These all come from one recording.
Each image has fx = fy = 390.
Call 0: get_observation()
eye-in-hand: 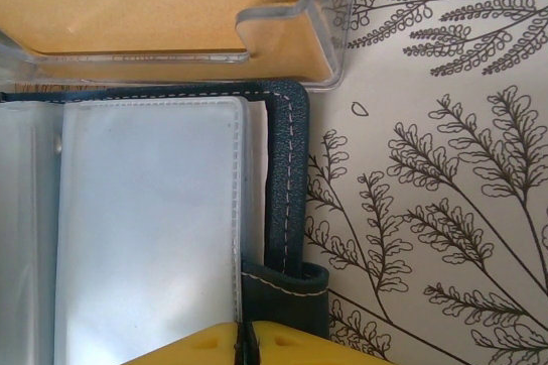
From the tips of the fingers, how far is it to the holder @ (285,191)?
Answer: 0.037 metres
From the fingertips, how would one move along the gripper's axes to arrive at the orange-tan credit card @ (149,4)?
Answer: 0.019 metres to the left; 0.072 metres up; 0.016 metres forward
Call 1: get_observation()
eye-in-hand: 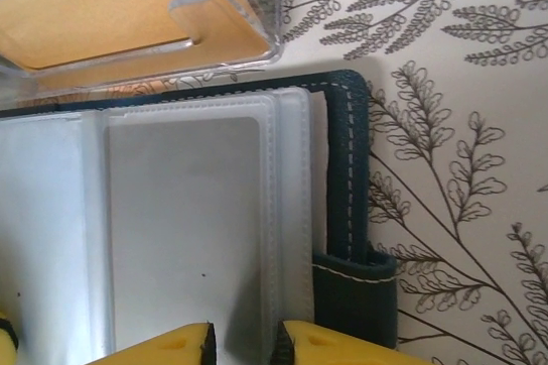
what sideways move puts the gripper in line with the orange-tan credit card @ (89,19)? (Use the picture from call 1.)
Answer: 0.039 metres to the left
